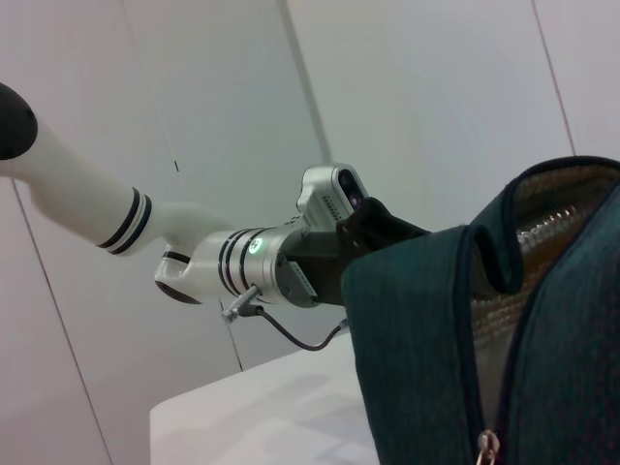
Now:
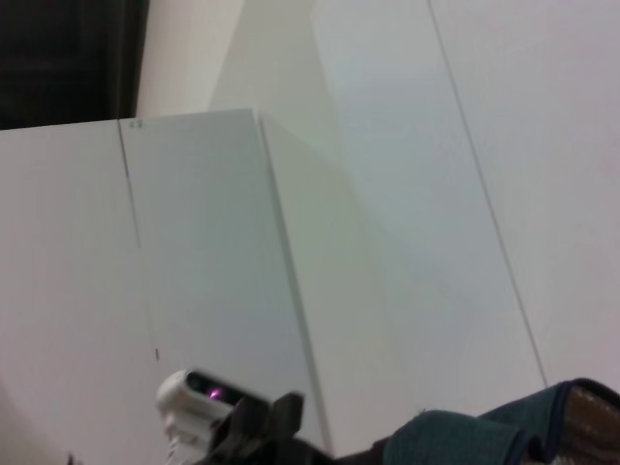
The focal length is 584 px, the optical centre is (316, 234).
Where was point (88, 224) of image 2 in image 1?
[80, 24]
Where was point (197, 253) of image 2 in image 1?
[199, 50]
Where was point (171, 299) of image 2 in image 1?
[180, 102]
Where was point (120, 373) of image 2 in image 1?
[141, 178]
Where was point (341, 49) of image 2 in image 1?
out of view
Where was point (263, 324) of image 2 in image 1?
[277, 121]
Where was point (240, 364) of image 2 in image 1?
[257, 163]
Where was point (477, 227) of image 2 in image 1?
out of view
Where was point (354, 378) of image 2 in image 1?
[371, 166]
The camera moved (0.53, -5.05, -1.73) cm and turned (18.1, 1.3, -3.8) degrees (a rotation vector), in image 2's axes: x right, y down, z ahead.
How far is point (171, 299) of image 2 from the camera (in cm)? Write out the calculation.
Same point in image 1: (180, 102)
Lens distortion: small
Without the rotation = (180, 102) rotated by (-18.1, -1.3, 3.8) degrees = (172, 280)
Parallax in y = 280 - 299 = -19 px
Pixels from centre = 280 - 234 = 46 px
Depth = (focal length * move down - pixels from centre * move ahead) / parallax = (584 * (-5.05) - 46 * (-1.73)) / (-19) = (-2949.2 - (-79.58)) / (-19) = -2869.62 / (-19) = 151.0 cm
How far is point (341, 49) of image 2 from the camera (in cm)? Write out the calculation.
Same point in image 1: out of view, so can't triangulate
Depth by eye ~ 114.9 cm
